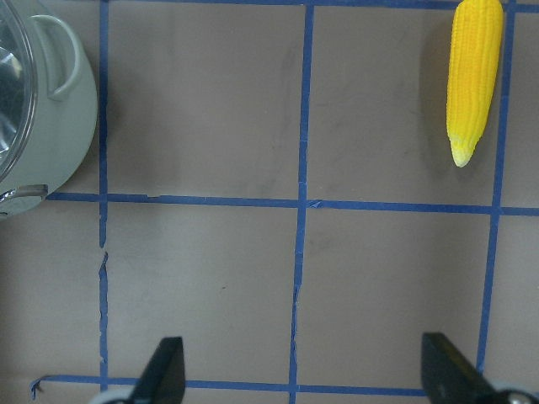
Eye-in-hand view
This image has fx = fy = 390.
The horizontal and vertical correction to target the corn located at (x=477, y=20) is 21 cm to the right and 23 cm up.
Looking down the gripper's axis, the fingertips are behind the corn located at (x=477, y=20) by 28 cm.
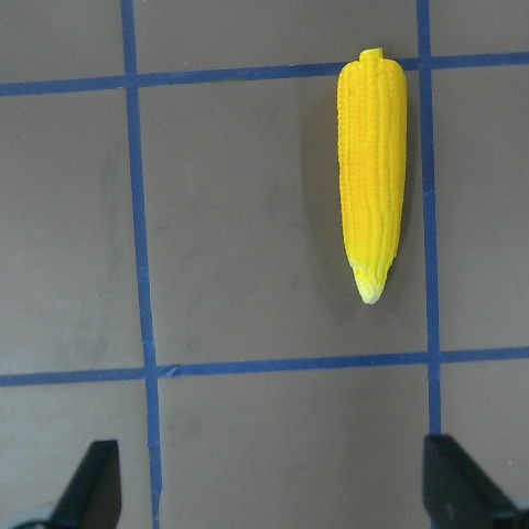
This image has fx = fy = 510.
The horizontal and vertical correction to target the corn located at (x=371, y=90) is 9 cm to the right and 16 cm up.
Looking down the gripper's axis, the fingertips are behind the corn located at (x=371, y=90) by 23 cm.
